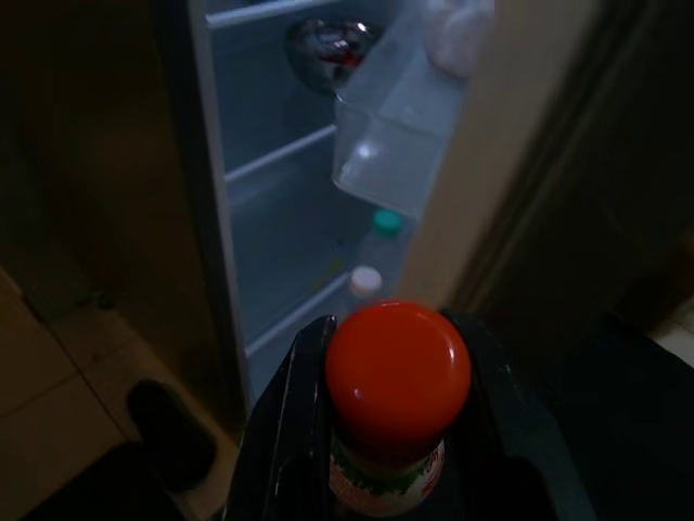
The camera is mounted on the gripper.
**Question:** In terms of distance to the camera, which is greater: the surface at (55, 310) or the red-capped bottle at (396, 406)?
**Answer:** surface at (55, 310)

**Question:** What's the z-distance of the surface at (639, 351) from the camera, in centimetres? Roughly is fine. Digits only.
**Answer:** 87

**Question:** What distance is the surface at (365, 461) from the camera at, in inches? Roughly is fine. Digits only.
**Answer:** 3

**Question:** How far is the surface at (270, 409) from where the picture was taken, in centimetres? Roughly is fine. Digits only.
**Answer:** 7

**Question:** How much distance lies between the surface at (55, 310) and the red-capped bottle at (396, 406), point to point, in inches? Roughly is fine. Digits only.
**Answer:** 42

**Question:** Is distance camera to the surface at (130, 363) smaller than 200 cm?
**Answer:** Yes.

